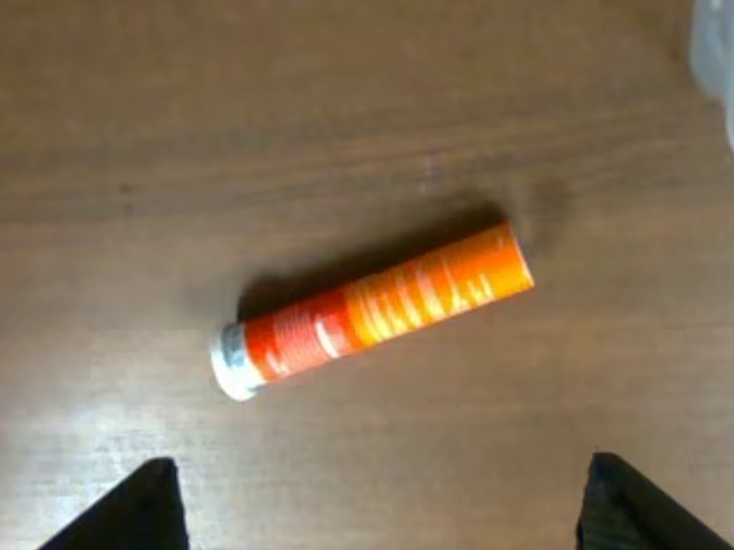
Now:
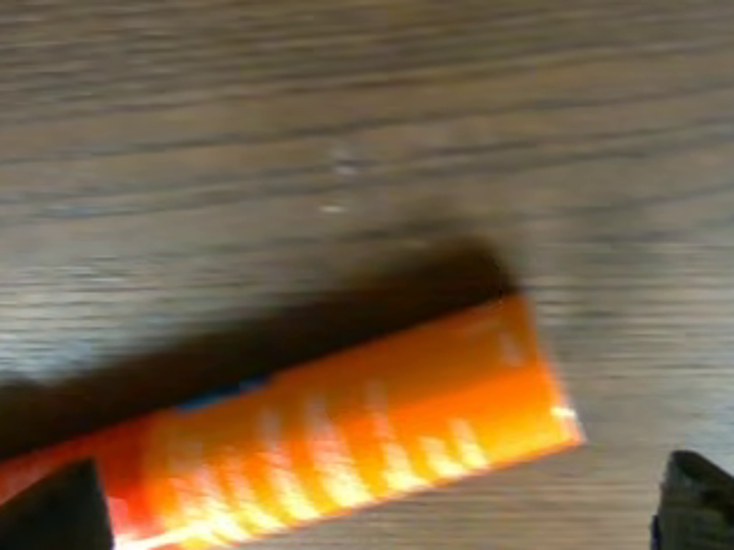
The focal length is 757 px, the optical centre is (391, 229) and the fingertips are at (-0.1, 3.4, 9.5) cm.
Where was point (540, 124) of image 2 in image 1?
[513, 147]
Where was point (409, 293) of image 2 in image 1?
[460, 226]
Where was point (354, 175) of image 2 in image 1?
[433, 173]
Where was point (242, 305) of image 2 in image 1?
[381, 235]
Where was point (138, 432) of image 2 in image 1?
[340, 291]
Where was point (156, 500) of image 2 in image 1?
[353, 317]
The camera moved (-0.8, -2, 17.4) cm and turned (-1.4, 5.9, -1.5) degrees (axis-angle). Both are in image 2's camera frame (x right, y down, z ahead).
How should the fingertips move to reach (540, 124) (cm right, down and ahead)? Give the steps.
Match in image 1: (513, 147)
Lens distortion: small
Corrected for the turn = (513, 147) rotated by (1.4, -5.9, 1.5) degrees = (437, 131)
Shift in x = 437 - 540 = -103 px
Pixels from centre = 437 - 391 = 46 px
Depth = (focal length * move right - pixels from centre * move ahead) / shift = (757 * (-0.8) - 46 * 17.4) / (-103) = (-605.6 - 800.4) / (-103) = -1406 / (-103) = 13.7 cm
Right of the camera = (x - centre x) * depth / focal length = (540 - 391) * 13.7 / 757 = 2.7 cm
Down from the camera = (y - centre y) * depth / focal length = (124 - 229) * 13.7 / 757 = -1.9 cm
From the fingertips = (right, down, depth) - fingertips = (2.7, -1.9, 13.7) - (-0.1, 3.4, 9.5) = (2.8, -5.3, 4.2) cm
Between the fingers? no
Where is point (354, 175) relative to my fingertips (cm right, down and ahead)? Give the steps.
Match in image 1: (433, 173)
Lens distortion: small, but the parallax is too slight for a reliable depth
Estimated depth: about 13.9 cm
Right of the camera = (x - centre x) * depth / focal length = (354 - 391) * 13.9 / 757 = -0.7 cm
Down from the camera = (y - centre y) * depth / focal length = (175 - 229) * 13.9 / 757 = -1.0 cm
From the fingertips = (right, down, depth) - fingertips = (-0.7, -1.0, 13.9) - (-0.1, 3.4, 9.5) = (-0.6, -4.4, 4.4) cm
Between the fingers? no
